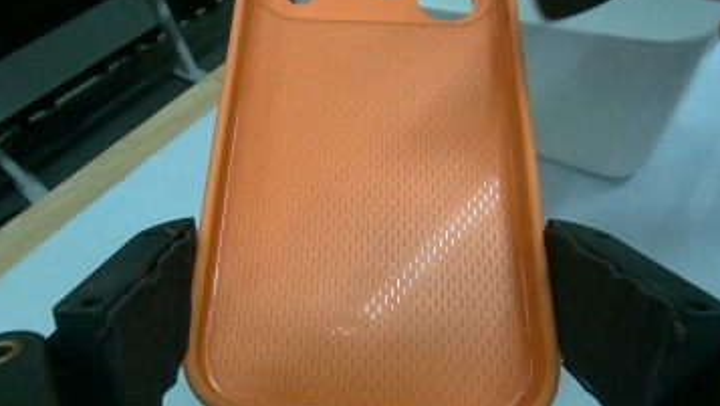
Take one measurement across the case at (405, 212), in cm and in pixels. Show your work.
Actual span ~ 7.2 cm
Endpoints: (202, 212), (541, 212)
Span in pixels = 541 - 202 = 339 px
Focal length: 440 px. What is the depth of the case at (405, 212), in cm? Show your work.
Distance = focal length * actual span / span in pixels = 440 * 7.2 / 339 = 9.3 cm
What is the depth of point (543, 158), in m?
0.29
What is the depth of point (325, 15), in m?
0.12
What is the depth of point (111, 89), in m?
1.92
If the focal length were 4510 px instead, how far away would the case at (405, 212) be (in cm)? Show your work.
Distance = focal length * actual span / span in pixels = 4510 * 7.2 / 339 = 95.8 cm
